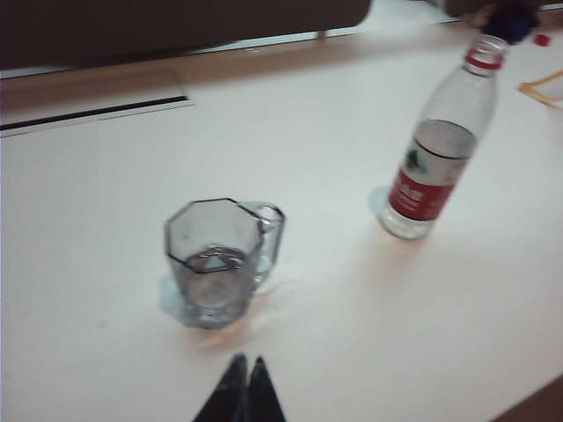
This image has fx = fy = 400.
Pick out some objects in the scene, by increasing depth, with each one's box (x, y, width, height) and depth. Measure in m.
- clear plastic water bottle: [379, 35, 129, 204], 0.372 m
- clear glass mug: [165, 198, 120, 130], 0.386 m
- small red object: [534, 34, 17, 13], 0.923 m

